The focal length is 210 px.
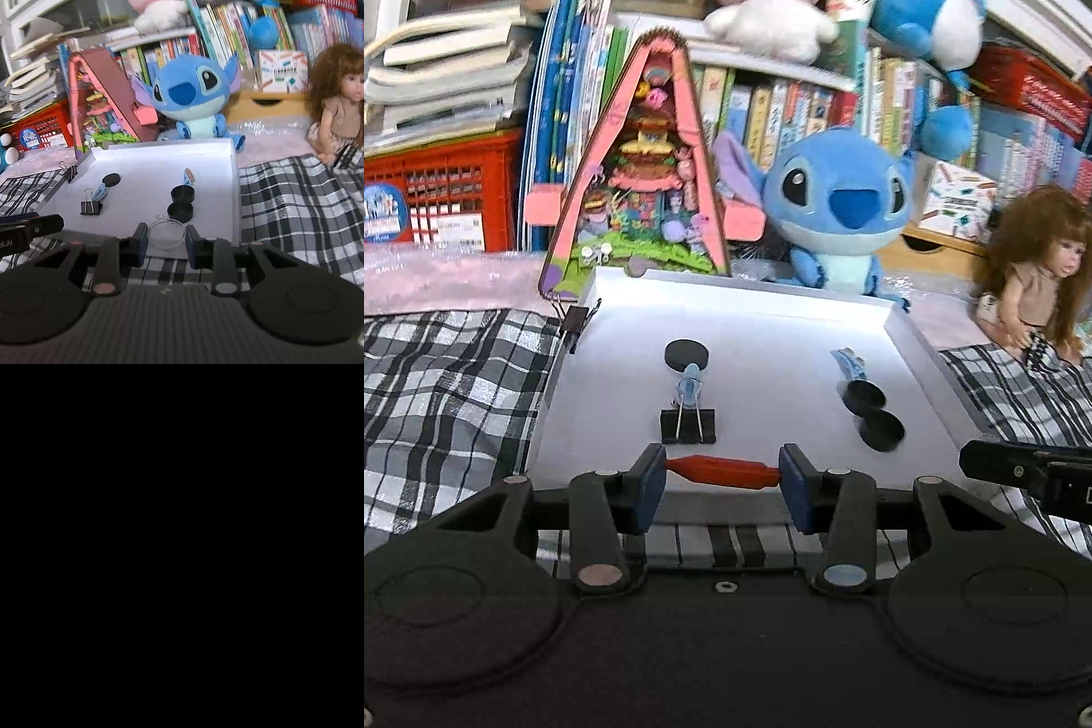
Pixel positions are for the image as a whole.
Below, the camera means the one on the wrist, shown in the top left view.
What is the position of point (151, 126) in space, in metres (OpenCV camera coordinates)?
(-0.066, -0.123, 0.448)

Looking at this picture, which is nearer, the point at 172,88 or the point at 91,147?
the point at 172,88

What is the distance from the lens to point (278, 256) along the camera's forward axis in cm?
7.6

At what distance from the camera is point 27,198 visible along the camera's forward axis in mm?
334

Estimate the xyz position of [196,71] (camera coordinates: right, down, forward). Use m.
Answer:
(0.026, -0.178, 0.304)

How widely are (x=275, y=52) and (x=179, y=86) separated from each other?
0.242 metres

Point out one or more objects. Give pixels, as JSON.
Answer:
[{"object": "clear ring", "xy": [167, 235]}]

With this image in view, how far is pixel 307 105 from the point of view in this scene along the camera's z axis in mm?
388

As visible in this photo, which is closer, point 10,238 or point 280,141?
point 10,238

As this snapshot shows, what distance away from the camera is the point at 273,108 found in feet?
1.355

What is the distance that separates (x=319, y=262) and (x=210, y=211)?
6.07 inches

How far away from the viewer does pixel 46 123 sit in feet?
1.576

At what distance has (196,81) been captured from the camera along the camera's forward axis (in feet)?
1.002

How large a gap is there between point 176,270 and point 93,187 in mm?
218

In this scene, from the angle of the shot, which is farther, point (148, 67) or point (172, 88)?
point (148, 67)

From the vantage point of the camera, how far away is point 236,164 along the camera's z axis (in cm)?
29.9

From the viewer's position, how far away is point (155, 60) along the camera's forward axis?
0.441 meters

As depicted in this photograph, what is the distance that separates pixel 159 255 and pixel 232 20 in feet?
1.620
